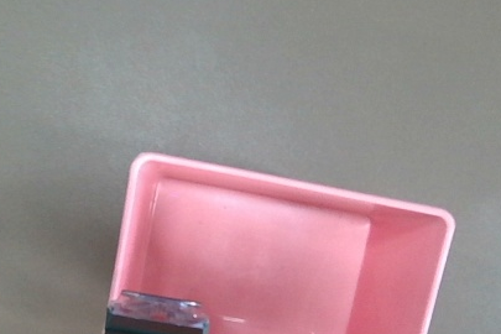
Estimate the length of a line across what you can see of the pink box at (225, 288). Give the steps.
Real span ≈ 14.5 cm
Edges: (115, 267), (427, 328)
Span in pixels = √((427 - 115)² + (328 - 267)²) = 318 px
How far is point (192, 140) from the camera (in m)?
0.275
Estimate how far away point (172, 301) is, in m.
0.192
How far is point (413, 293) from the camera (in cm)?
23.0
